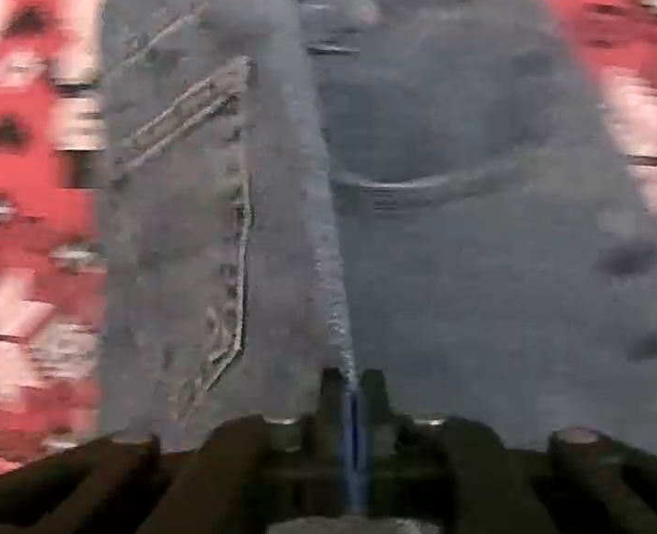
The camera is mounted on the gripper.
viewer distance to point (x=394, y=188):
29.8 centimetres
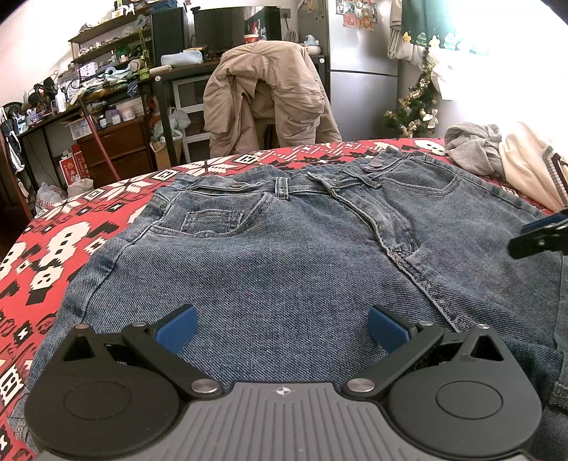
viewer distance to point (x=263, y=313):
15.2 centimetres
